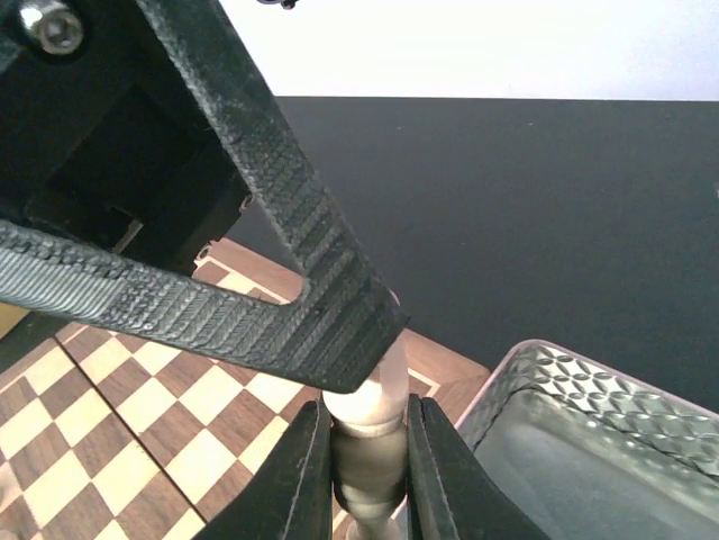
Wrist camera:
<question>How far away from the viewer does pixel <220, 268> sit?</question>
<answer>It's about 0.345 m away.</answer>
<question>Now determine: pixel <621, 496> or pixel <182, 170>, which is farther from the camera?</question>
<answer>Looks like pixel <621, 496>.</answer>
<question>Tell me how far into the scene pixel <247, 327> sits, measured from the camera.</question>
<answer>Looks like 0.062 m.</answer>
